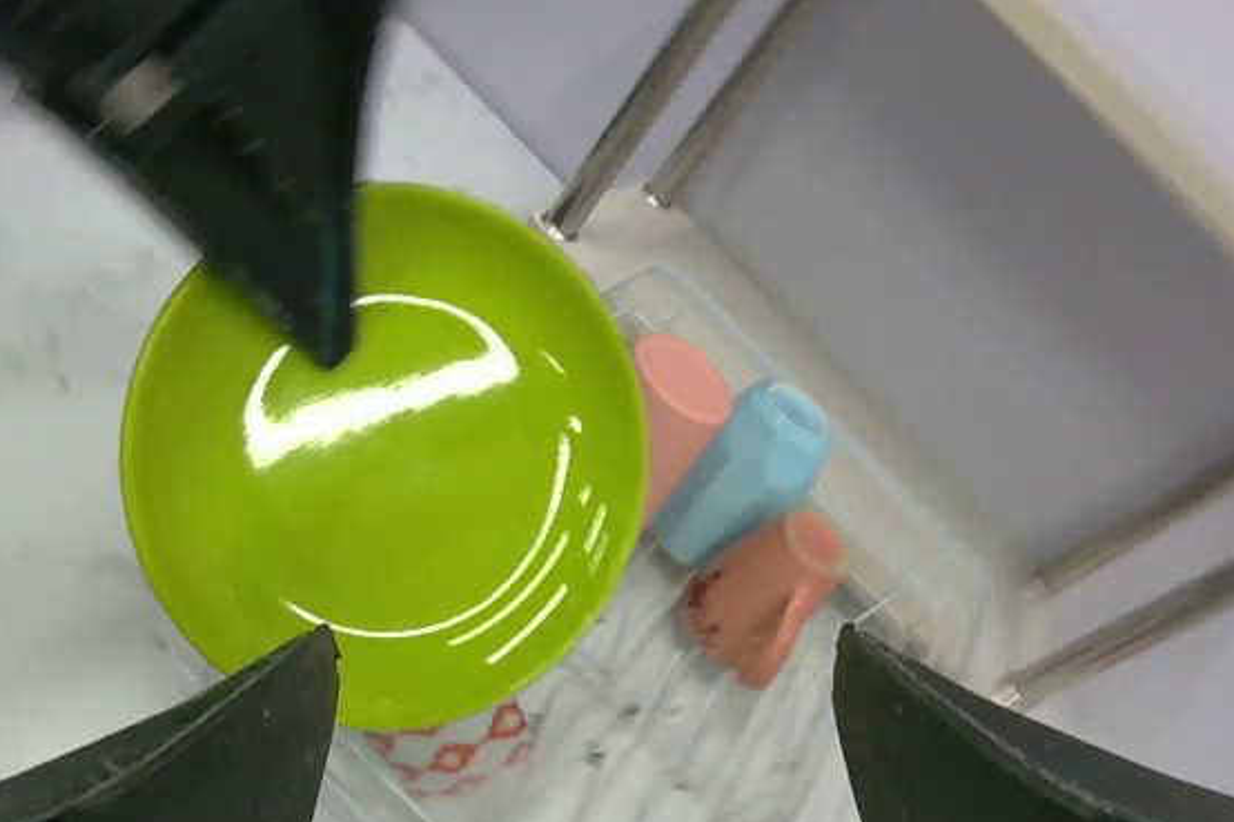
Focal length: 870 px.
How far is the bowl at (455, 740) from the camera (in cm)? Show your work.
Physical span ~ 5.0 cm
Edges: (393, 769), (531, 735)
Apparent span = sqrt((531 - 393)**2 + (769 - 735)**2) = 142 px
Distance from the camera = focal length * physical span / apparent span = 870 * 5.0 / 142 = 30.6 cm
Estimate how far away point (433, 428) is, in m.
0.26
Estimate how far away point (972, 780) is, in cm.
9.5
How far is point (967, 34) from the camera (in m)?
0.60
